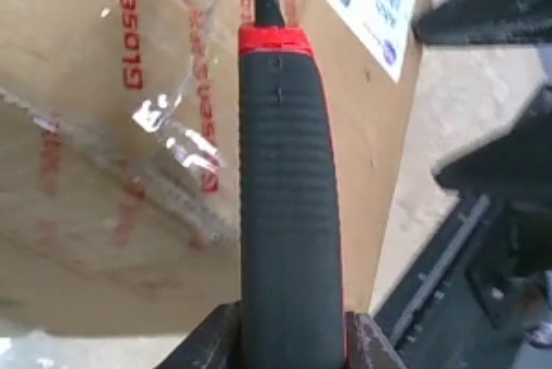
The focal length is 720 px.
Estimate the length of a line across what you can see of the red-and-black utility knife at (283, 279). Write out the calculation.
Actual size ≈ 1.6 cm
Edge pixels: (243, 280), (342, 278)
Size in the image = √((342 - 243)² + (280 - 278)²) = 99 px
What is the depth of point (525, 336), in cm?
70.6
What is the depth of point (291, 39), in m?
0.131
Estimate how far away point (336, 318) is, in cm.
11.3
